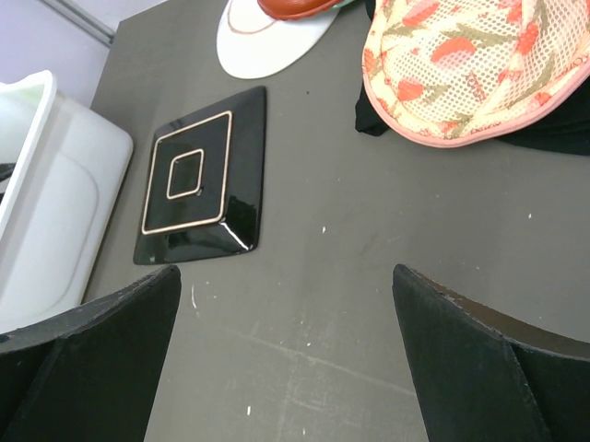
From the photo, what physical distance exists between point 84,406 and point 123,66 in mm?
748

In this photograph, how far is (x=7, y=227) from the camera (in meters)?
0.435

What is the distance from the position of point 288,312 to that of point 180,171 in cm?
23.6

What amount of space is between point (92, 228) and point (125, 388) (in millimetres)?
506

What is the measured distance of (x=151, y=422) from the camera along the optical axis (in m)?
0.404

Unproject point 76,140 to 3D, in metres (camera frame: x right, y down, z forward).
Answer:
(-0.302, -0.115, 0.493)

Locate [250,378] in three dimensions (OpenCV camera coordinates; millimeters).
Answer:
(-43, 150, 350)

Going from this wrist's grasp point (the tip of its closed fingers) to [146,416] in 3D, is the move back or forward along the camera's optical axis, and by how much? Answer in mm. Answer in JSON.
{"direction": "back", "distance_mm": 35}

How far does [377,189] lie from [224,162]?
0.612ft

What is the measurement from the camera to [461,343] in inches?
3.54

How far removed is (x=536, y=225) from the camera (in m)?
0.256

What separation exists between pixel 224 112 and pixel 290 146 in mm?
108

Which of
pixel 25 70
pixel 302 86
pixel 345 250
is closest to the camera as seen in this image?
pixel 345 250

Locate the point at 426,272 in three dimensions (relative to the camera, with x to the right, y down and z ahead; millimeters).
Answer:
(105, 39, 288)

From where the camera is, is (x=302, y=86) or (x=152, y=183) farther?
(x=152, y=183)

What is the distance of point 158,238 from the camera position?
0.456 m

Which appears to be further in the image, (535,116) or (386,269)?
(386,269)

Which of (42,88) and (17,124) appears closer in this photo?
(42,88)

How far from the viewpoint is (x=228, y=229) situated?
39.7 cm

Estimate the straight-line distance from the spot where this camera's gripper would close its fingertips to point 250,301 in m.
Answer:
0.237

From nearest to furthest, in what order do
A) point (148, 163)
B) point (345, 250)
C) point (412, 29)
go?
point (412, 29), point (345, 250), point (148, 163)

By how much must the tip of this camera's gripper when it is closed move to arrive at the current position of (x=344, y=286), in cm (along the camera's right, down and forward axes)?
(4.8, 3.6, 17.4)

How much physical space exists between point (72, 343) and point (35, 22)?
0.871 m

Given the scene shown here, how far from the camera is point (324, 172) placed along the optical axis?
1.203 ft

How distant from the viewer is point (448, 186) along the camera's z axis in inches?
11.68

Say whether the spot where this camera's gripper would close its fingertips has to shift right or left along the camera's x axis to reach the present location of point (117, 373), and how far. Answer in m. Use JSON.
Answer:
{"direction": "left", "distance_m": 0.043}

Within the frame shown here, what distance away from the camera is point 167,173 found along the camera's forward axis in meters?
0.474
